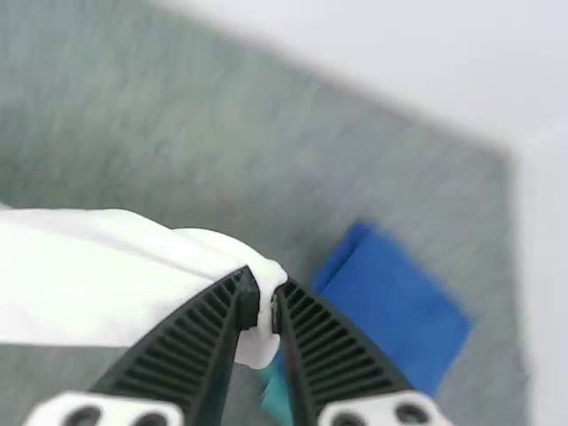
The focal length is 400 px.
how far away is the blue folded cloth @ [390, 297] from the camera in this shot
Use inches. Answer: 14.3
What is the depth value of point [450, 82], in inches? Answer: 19.7
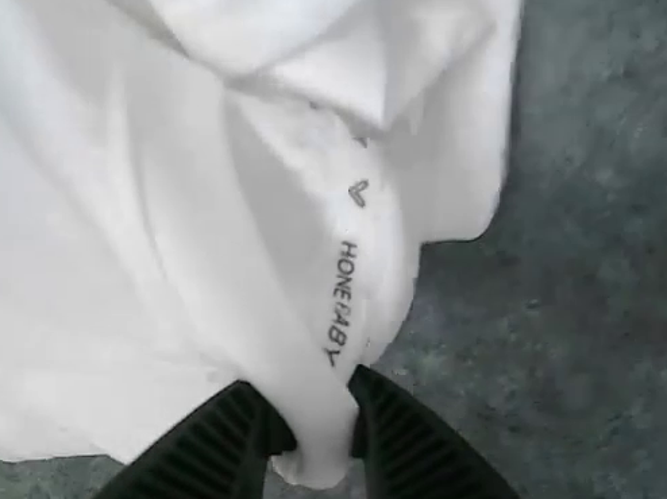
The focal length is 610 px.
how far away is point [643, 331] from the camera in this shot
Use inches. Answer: 8.3
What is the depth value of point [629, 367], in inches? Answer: 8.5
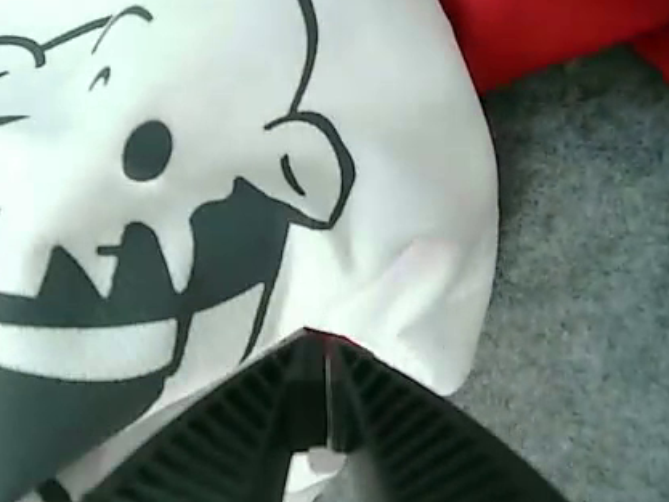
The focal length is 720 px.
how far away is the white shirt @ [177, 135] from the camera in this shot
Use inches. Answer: 5.2
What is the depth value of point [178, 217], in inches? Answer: 5.3
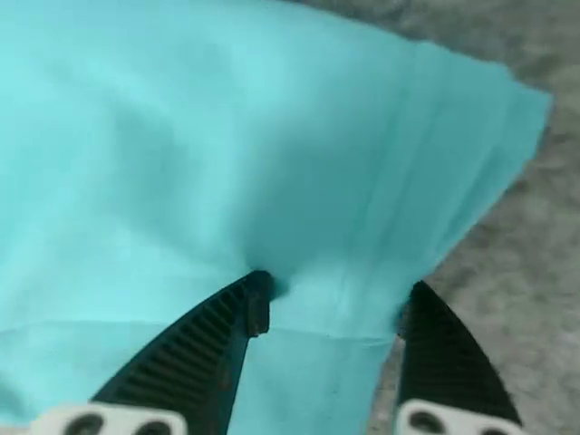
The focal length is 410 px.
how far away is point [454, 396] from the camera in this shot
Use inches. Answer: 3.1
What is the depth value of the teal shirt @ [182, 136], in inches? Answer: 3.9
